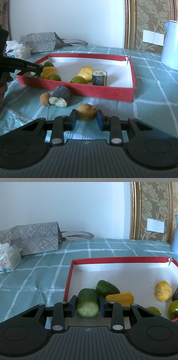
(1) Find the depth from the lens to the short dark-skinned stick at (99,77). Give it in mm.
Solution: 217 millimeters
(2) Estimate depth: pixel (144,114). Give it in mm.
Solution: 169 millimeters
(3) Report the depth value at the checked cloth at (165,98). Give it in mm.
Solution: 198 millimeters
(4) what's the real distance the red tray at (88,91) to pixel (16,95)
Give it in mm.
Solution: 190 millimeters
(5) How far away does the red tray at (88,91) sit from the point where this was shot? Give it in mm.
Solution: 202 millimeters
